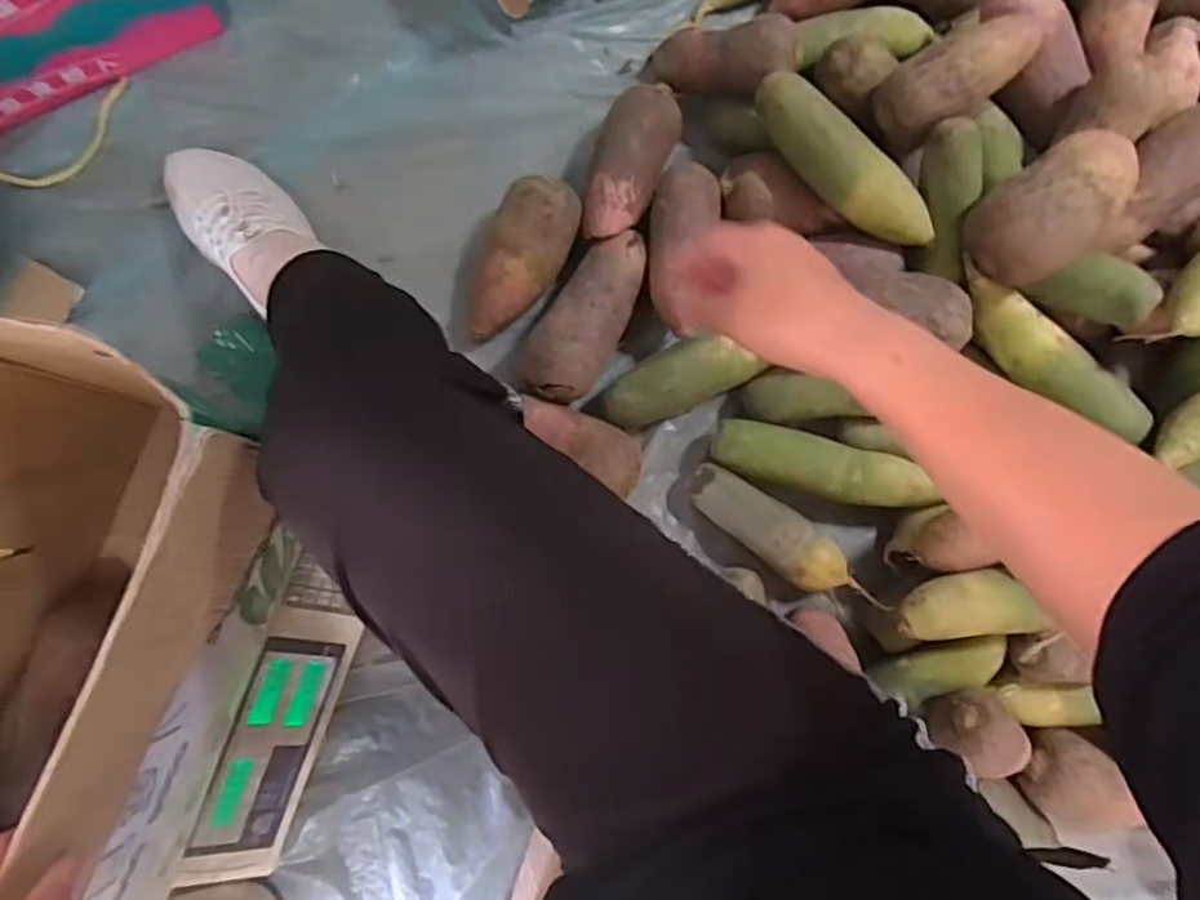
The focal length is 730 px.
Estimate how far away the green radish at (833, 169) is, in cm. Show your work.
Edge pixels: (758, 86), (925, 245)
Real size ≈ 20.4 cm
Size in the image = √((925 − 758)² + (245 − 86)²) = 231 px
Depth = focal length × real size / size in the image = 730 × 20.4 / 231 = 64.5 cm
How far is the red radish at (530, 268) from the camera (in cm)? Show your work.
Edge pixels: (554, 179), (481, 342)
Real size ≈ 16.4 cm
Size in the image = √((554 − 481)² + (342 − 179)²) = 179 px
Depth = focal length × real size / size in the image = 730 × 16.4 / 179 = 66.9 cm
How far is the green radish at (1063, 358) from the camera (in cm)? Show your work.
Edge pixels: (967, 285), (1148, 435)
Real size ≈ 21.1 cm
Size in the image = √((1148 − 967)² + (435 − 285)²) = 235 px
Depth = focal length × real size / size in the image = 730 × 21.1 / 235 = 65.5 cm
